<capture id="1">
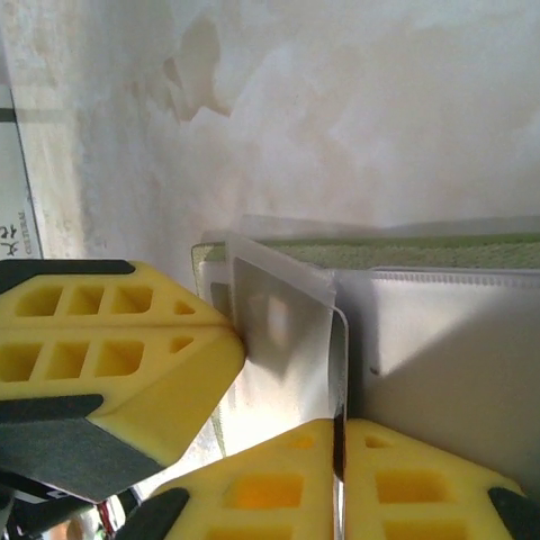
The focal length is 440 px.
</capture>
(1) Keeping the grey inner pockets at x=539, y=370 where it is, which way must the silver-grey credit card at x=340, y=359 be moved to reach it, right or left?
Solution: right
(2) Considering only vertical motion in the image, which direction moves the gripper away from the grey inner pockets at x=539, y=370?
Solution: down
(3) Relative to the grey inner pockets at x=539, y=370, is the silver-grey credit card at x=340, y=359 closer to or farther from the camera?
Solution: farther
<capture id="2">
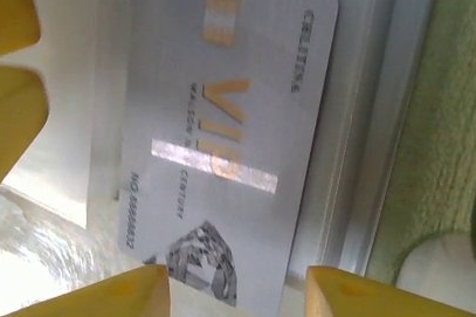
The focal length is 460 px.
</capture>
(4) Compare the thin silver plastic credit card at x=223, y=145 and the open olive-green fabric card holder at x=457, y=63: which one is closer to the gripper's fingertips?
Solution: thin silver plastic credit card
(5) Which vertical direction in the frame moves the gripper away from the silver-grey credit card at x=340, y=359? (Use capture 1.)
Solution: down
